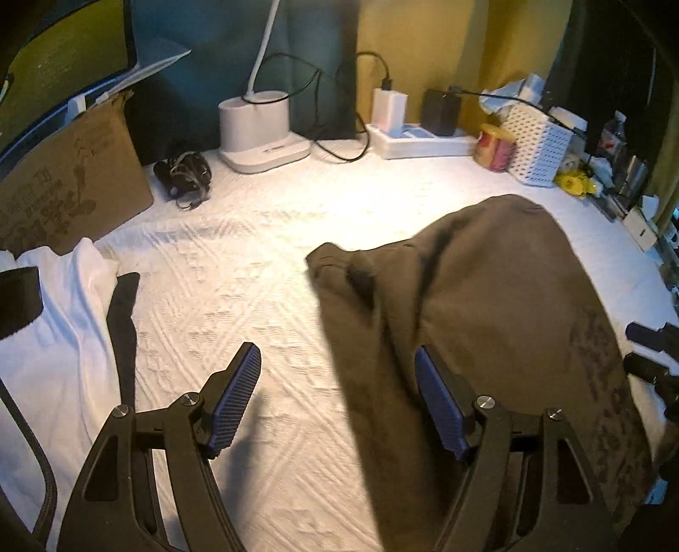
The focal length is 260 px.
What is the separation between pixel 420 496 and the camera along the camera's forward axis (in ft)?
0.281

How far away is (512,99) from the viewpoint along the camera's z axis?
24.8 centimetres

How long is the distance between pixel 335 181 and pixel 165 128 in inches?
9.27

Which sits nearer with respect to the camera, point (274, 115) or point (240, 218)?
point (240, 218)

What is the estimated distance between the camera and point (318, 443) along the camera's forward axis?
0.362 ft

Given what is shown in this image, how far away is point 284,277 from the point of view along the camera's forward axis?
6.72 inches

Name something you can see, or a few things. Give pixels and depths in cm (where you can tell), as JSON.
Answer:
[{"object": "power strip", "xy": [425, 144], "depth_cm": 29.2}, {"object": "cable coil", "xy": [185, 174]}, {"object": "brown garment", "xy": [488, 297], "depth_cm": 15.4}, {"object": "white bedspread", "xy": [255, 297], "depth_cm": 15.9}, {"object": "black strap", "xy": [123, 322], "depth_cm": 13.0}, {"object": "cardboard box", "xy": [72, 178]}]

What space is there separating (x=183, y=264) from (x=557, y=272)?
30.6cm

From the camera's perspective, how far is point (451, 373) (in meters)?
0.086

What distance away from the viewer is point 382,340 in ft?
0.429

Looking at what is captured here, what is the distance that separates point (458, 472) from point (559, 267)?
0.194 m

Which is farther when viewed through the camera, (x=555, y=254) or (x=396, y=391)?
(x=555, y=254)

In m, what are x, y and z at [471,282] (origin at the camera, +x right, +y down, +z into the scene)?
(0.091, 0.001, 0.161)

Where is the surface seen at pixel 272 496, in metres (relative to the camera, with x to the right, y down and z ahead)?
(-0.031, 0.103, 0.090)

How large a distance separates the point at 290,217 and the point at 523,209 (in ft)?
0.731

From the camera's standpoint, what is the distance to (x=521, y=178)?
0.968 ft

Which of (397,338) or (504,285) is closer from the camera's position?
(397,338)

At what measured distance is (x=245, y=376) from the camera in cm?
9.5
